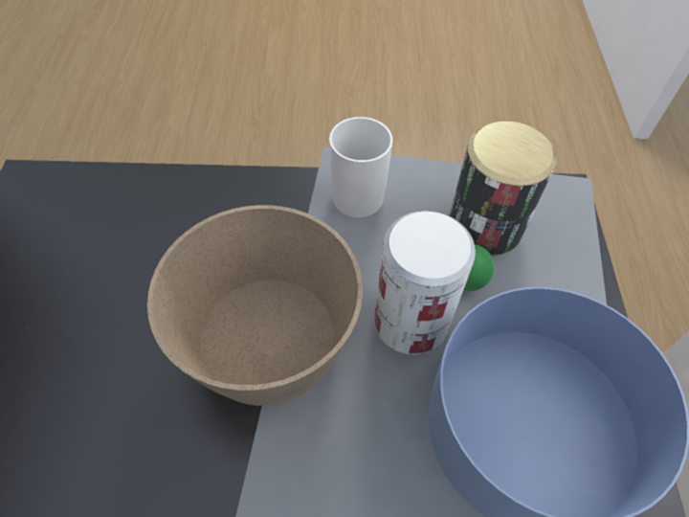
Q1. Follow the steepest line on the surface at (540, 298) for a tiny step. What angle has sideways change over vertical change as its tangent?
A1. ~0 deg

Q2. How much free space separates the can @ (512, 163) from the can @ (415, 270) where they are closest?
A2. ~6.4 centimeters

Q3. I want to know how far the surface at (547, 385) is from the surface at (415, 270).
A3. ~17.2 centimeters

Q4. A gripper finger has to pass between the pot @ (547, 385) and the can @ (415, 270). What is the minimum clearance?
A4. ~1.2 centimeters

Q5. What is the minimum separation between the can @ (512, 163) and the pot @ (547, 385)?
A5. ~7.8 centimeters

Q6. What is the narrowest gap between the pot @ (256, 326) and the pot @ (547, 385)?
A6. ~6.7 centimeters

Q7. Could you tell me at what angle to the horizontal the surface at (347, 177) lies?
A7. ~89 deg

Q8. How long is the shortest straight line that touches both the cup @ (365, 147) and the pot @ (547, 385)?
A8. ~16.0 centimeters

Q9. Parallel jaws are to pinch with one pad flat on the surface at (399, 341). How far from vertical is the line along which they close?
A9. ~90 deg

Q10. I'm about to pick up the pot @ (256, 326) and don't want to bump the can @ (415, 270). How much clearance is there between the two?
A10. ~1.5 centimeters

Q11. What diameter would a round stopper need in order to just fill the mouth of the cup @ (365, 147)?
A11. ~5.4 centimeters

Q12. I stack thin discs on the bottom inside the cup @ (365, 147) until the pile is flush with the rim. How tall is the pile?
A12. ~8.1 centimeters

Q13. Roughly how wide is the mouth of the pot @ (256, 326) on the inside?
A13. ~15.2 centimeters

